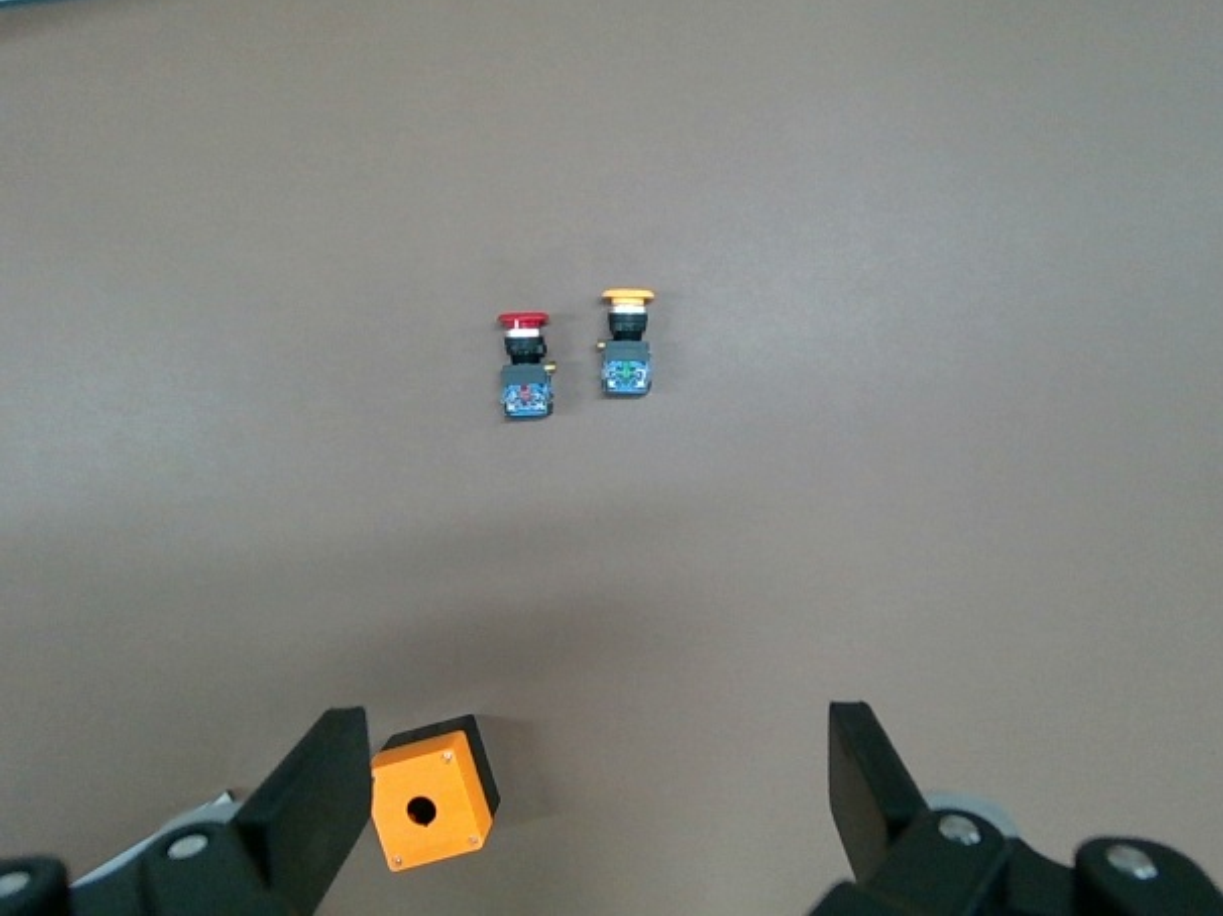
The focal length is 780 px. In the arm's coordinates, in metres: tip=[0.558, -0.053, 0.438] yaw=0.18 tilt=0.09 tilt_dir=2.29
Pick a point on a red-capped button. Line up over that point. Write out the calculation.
Red-capped button: at (525, 364)
Going straight down, the gripper lands at: (659, 491)
Offset right in the picture: about -0.097 m
Offset up in the picture: about 0.098 m
Picture right, in the arm's axes = (cos(yaw), sin(yaw)) = (cos(0.18), sin(0.18)) = (0.984, 0.179)
Picture up, in the arm's axes = (-sin(yaw), cos(yaw)) = (-0.179, 0.984)
Move = offset right * picture right + offset up * picture up = -0.097 * (0.984, 0.179) + 0.098 * (-0.179, 0.984) = (-0.113, 0.079) m
Goal = tip + move = (0.558, -0.053) + (-0.113, 0.079) = (0.445, 0.026) m
Length of the move = sqrt((-0.113)^2 + 0.079^2) = 0.138 m
Lined up before the move (within 0.02 m)? 0.138 >= 0.02, so no
